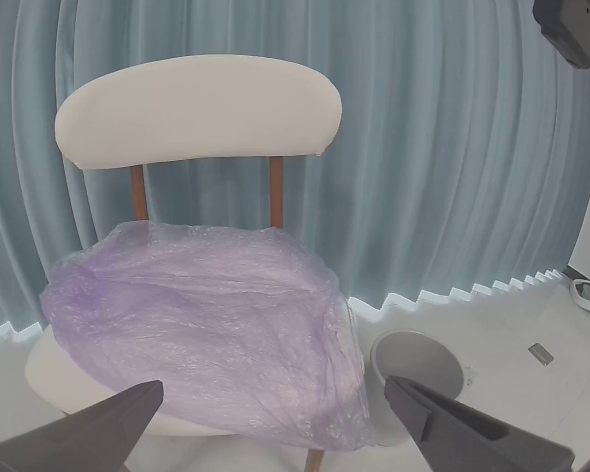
Is the spot at pixel (98, 154) at less than 0.1 meters from the camera? Reply YES or NO.
NO.
Estimate the distance between the camera and the spot at pixel (440, 219).
~0.879 meters.
The spot at pixel (367, 72): how much farther than the spot at pixel (236, 63)?
~0.327 meters.
Is the gap between the camera and the spot at pixel (226, 110) smaller than 0.2 meters? Reply YES or NO.
NO.
Could you estimate how far the spot at pixel (118, 137) is from the camera?
~0.309 meters.
